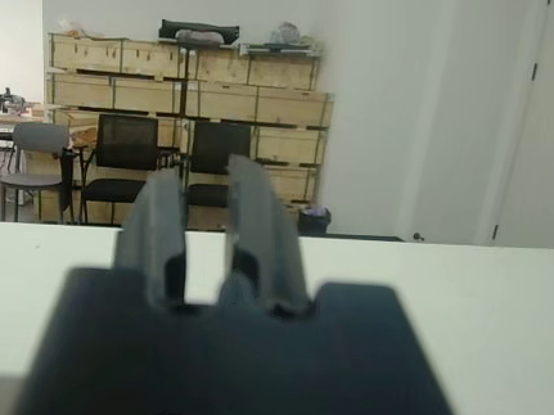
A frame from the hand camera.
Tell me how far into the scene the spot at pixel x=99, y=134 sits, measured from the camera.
The range from the camera to the spot at pixel x=99, y=134 is 2.39 metres.
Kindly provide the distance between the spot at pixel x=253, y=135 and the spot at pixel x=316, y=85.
The straight-line distance between the spot at pixel x=253, y=135 and the spot at pixel x=316, y=85 is 0.57 metres.
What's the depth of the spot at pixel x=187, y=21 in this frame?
As far as I can tell, the spot at pixel x=187, y=21 is 2.69 metres from the camera.
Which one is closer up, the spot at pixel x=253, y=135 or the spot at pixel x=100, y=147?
The spot at pixel x=253, y=135 and the spot at pixel x=100, y=147 differ in depth, and the closer of them is the spot at pixel x=100, y=147.
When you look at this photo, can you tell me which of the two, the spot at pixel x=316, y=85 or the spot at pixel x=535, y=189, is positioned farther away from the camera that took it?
Of the spot at pixel x=316, y=85 and the spot at pixel x=535, y=189, the more remote from the camera is the spot at pixel x=316, y=85.
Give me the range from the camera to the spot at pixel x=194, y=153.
The depth of the spot at pixel x=194, y=153 is 2.61 metres.
